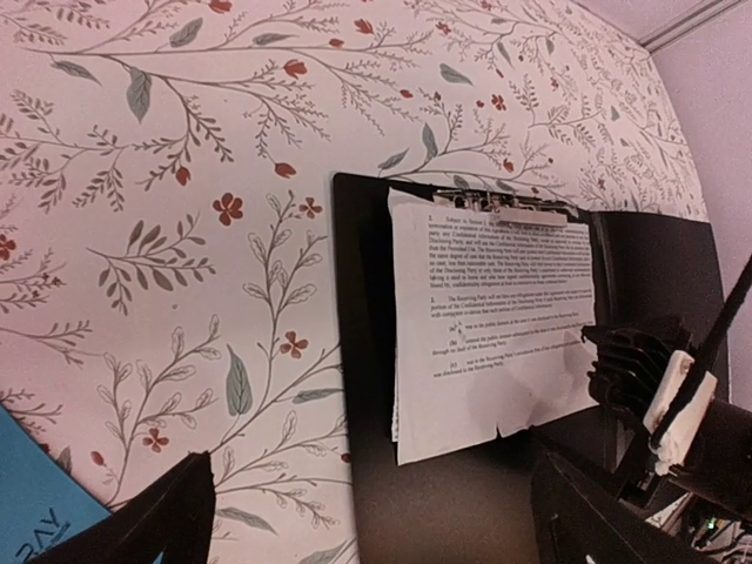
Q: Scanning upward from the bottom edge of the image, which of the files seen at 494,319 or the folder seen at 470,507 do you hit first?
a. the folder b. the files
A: a.
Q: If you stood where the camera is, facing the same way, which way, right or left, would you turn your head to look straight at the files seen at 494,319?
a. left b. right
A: b.
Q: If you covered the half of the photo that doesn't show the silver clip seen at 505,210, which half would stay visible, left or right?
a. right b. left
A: a.
